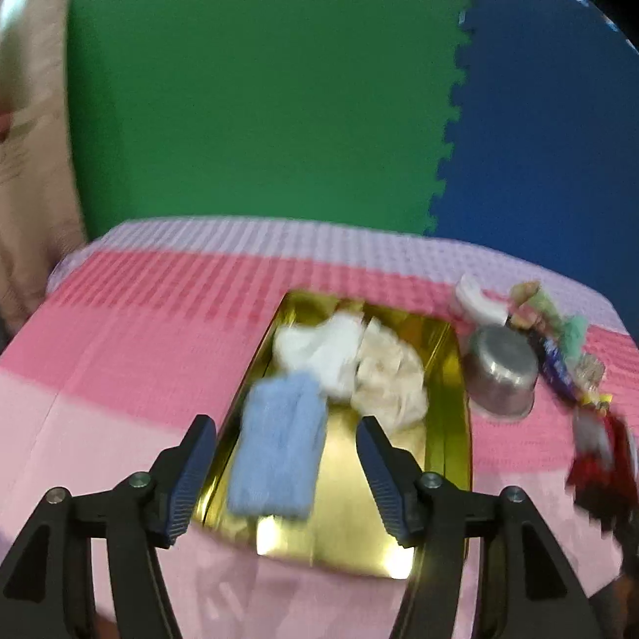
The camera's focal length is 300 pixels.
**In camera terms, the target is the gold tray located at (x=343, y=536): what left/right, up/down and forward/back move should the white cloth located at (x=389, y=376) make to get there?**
44 millimeters to the left, 114 millimeters down and 55 millimeters back

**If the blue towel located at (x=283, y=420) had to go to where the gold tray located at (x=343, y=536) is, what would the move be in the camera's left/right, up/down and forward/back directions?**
44 millimeters to the right, 87 millimeters down and 26 millimeters back

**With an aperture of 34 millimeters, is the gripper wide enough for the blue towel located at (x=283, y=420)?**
no

